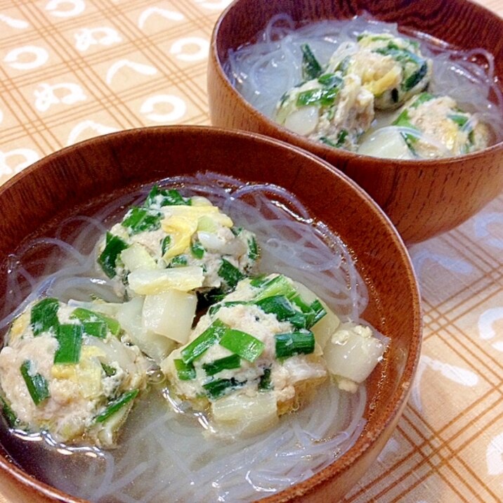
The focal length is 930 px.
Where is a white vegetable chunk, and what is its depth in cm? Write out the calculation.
Position in the image: (166, 279)
Opposite edges: (129, 283), (204, 276)
Span in pixels = √((204 − 129)² + (283 − 276)²) = 75 px
Real span ≈ 2.1 cm
Distance = focal length × real span ÷ span in pixels = 930 × 2.1 ÷ 75 = 26.0 cm
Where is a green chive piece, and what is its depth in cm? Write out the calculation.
Position in the image: (96, 317)
Opposite edges: (73, 311), (120, 328)
Span in pixels = √((120 − 73)² + (328 − 311)²) = 50 px
Real span ≈ 1.4 cm
Distance = focal length × real span ÷ span in pixels = 930 × 1.4 ÷ 50 = 26.0 cm
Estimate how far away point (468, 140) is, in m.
0.336
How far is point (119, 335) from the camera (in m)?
0.257
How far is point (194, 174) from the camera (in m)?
0.309
